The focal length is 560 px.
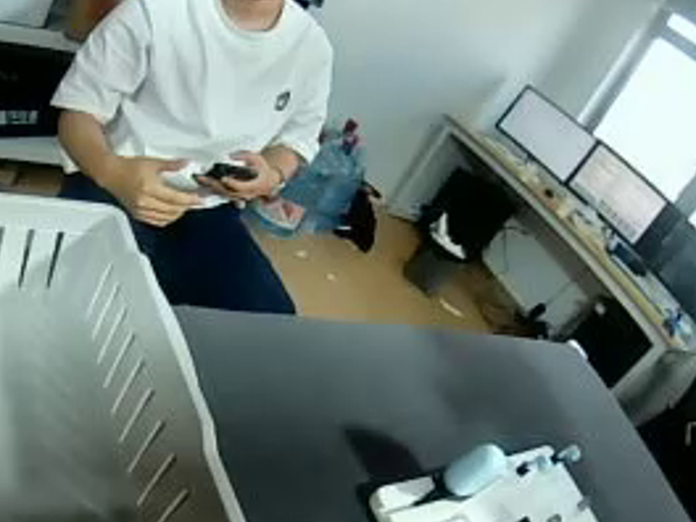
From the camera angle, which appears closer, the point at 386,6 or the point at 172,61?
the point at 172,61

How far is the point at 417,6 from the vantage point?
255.3 cm

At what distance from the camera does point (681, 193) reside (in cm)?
285.1

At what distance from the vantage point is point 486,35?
9.368ft

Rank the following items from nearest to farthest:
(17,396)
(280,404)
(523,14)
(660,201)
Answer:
(17,396) → (280,404) → (660,201) → (523,14)

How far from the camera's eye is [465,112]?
10.247ft

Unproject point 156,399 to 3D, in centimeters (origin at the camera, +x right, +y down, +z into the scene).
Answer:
(-9.6, 6.9, 26.0)

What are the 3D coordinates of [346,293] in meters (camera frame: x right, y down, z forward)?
(-0.005, 0.132, 2.241)

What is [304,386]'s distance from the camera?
42.1 cm

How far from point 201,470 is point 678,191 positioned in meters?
3.387

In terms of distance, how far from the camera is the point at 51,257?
0.330m

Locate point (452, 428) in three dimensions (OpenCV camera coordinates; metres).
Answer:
(0.101, 0.150, 0.496)

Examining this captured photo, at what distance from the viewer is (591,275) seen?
2971 millimetres

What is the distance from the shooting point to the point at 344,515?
0.337m

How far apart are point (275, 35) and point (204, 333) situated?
0.666 metres

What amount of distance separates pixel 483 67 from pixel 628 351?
1.688 m

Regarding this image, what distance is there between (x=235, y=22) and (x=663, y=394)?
2553 millimetres

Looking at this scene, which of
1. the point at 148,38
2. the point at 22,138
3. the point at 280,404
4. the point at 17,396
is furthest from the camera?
the point at 22,138

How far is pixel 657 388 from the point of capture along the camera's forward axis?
2437mm

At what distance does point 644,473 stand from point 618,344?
176.6cm

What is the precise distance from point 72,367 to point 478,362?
47.1 cm

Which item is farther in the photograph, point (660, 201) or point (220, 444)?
point (660, 201)

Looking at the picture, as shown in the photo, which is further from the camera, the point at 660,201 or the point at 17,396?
the point at 660,201
